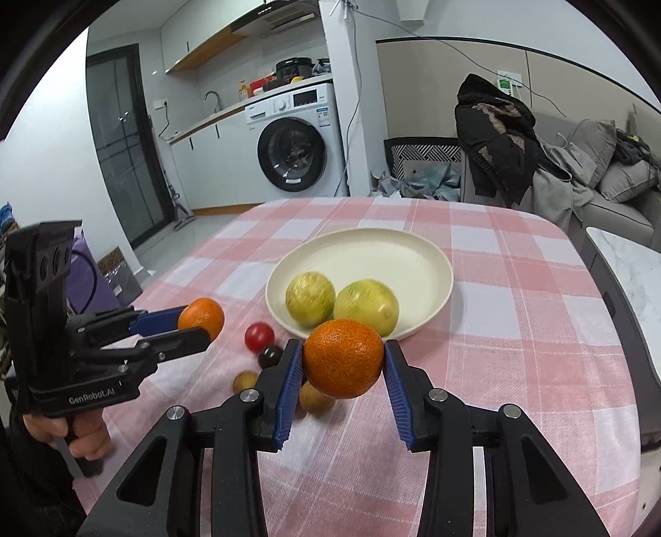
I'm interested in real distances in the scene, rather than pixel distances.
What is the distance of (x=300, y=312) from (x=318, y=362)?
0.108 m

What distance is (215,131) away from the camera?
4.991 feet

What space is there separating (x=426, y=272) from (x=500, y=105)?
110.3 centimetres

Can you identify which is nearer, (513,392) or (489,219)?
(513,392)

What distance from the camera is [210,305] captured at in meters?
0.171

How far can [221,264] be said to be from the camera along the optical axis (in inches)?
14.76

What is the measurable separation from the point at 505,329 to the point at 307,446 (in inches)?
7.87

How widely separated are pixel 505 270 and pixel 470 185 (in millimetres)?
817

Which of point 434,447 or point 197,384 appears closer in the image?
point 434,447

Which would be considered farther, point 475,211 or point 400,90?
point 400,90

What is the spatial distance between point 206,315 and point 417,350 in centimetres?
17.1

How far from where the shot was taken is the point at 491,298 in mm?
238

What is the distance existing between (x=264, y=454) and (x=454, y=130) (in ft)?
6.381

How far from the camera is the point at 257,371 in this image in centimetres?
20.9

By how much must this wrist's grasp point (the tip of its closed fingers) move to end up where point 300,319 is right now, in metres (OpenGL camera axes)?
(-0.036, 0.007, -0.087)

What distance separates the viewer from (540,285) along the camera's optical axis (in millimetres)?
237

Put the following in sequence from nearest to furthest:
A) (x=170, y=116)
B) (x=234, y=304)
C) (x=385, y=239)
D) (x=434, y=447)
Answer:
(x=434, y=447), (x=234, y=304), (x=385, y=239), (x=170, y=116)

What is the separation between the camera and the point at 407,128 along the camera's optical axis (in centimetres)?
152.9

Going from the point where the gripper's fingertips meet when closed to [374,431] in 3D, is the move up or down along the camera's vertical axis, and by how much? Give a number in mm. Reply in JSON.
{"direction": "down", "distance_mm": 66}

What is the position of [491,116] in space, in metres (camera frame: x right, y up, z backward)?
(0.611, 0.688, -0.725)

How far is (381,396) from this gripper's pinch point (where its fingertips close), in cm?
7.4

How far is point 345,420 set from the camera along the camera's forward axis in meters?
0.166

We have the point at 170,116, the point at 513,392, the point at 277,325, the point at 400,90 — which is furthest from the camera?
the point at 170,116

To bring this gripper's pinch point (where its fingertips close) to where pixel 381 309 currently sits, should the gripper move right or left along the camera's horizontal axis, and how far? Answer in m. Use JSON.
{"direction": "right", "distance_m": 0.029}

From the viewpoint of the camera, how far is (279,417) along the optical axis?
0.229ft

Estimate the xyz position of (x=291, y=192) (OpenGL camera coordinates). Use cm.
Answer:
(-31.6, 58.4, -149.6)

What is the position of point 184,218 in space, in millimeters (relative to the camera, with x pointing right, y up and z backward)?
(-1592, 675, -2143)
